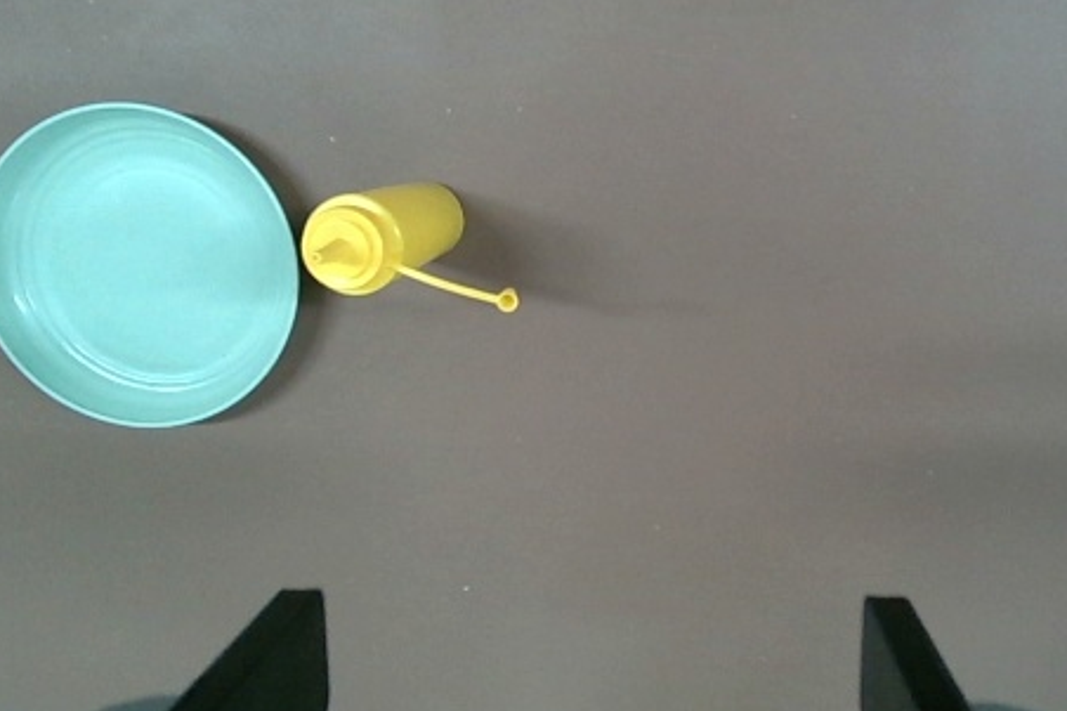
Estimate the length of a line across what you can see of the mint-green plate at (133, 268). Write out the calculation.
Physical span: about 19.6 cm
Opposite edges: (134, 105), (134, 424)
Span in the image = 424 - 105 = 319 px
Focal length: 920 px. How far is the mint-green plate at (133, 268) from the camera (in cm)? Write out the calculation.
Distance = focal length * physical span / span in the image = 920 * 19.6 / 319 = 56.5 cm
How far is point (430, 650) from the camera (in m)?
0.616
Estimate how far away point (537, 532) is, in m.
0.600
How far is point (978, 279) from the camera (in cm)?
56.9
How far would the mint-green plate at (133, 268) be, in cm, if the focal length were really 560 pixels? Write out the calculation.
Distance = focal length * physical span / span in the image = 560 * 19.6 / 319 = 34.4 cm
